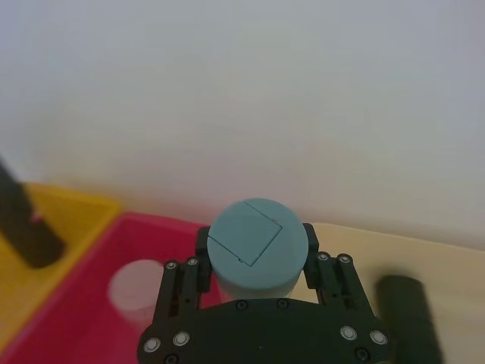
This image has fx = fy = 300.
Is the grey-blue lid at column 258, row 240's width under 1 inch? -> No
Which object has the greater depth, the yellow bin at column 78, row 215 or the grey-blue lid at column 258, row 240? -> The yellow bin
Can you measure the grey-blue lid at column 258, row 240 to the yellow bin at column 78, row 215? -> ~12.7 inches
